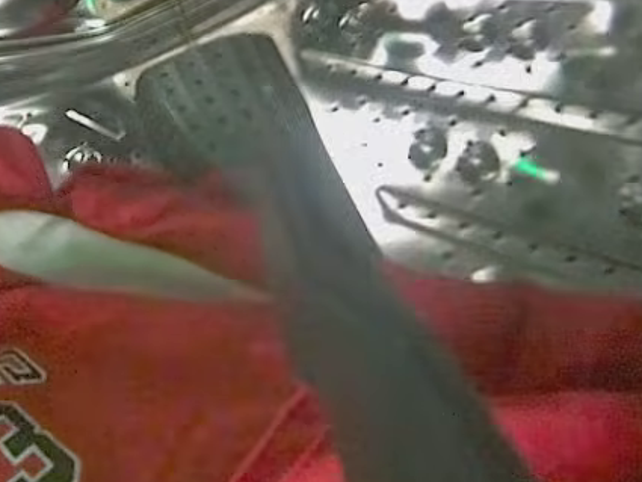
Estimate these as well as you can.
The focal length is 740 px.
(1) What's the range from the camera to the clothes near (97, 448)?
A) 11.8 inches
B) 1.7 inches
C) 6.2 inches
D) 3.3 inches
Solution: C
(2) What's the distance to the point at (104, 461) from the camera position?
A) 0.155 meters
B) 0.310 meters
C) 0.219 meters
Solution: A
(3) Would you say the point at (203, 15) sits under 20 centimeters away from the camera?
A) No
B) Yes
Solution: A
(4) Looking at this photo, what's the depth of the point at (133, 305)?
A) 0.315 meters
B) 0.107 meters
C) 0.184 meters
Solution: C
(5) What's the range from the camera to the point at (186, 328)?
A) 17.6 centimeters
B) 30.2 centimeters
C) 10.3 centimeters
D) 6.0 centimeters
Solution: A
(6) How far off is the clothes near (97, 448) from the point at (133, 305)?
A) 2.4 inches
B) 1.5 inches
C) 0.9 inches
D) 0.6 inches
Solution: B
